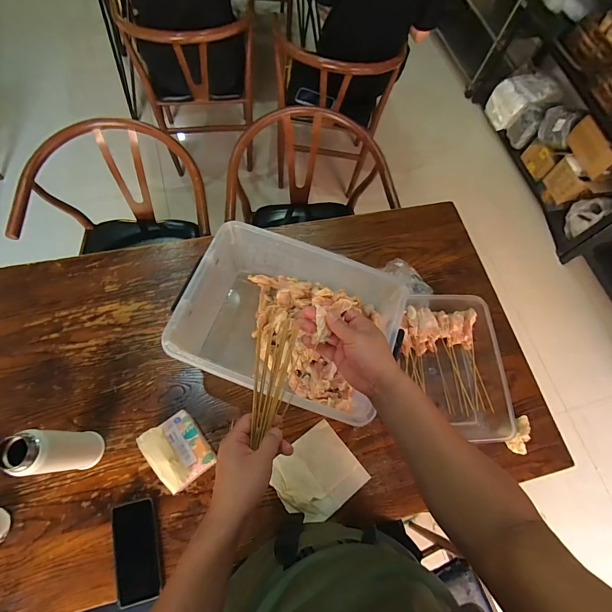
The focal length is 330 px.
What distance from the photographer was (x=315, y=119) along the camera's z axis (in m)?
1.091

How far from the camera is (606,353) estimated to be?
1667mm

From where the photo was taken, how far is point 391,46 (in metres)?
1.343

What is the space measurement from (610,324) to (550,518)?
3.228 feet

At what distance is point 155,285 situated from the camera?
788 millimetres

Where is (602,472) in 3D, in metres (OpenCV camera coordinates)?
(1.278, 0.721, 1.414)

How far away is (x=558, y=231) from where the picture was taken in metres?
1.896

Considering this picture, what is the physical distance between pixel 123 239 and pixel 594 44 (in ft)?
7.129

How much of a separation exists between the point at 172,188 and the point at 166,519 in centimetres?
170.0

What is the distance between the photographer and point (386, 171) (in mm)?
1067

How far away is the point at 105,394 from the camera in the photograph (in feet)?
2.216

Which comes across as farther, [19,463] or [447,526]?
[19,463]

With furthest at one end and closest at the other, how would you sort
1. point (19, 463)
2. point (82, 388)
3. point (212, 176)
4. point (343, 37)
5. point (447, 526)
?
1. point (212, 176)
2. point (343, 37)
3. point (82, 388)
4. point (19, 463)
5. point (447, 526)

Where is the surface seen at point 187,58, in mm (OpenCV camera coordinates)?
(-450, -934, 1314)

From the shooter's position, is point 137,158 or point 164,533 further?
point 137,158

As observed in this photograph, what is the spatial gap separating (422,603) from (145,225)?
126.7 cm

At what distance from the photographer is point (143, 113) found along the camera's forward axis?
2.065 metres

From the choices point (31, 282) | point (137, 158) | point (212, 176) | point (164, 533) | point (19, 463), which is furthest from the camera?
point (212, 176)

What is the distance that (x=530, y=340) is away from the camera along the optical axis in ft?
5.671

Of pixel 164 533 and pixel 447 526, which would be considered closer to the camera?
pixel 447 526

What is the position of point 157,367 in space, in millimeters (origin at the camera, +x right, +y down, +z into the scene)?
(-323, 136, 707)

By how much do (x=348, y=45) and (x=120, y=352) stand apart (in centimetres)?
139.3

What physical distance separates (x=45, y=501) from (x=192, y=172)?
2.837ft
